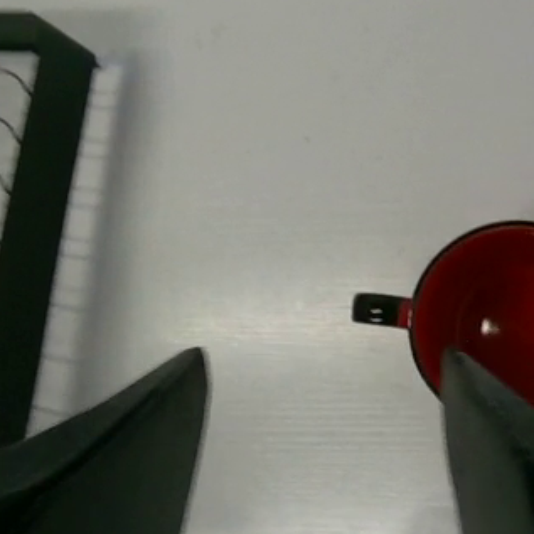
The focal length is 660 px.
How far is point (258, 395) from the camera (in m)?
0.40
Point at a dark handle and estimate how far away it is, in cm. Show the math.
Pixel: (374, 309)
Edge pixels: (352, 306), (408, 313)
Size in pixels = sqrt((408 - 352)^2 + (313 - 306)^2) = 56 px
True size ≈ 2.7 cm
Depth = focal length * true size / size in pixels = 660 * 2.7 / 56 = 31.8 cm
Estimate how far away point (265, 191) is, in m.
0.41
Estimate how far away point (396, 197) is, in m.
0.39
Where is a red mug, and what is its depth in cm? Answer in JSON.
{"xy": [517, 295], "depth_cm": 35.0}
